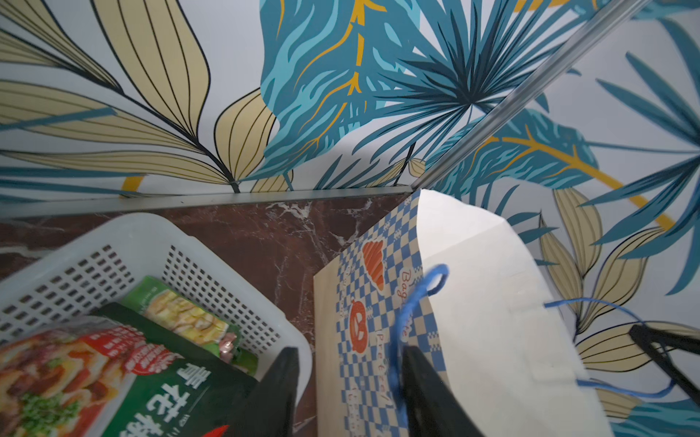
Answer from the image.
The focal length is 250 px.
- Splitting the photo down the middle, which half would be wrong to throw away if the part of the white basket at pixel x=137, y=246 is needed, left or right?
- Left.
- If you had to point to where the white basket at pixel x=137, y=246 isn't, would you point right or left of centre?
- Right.
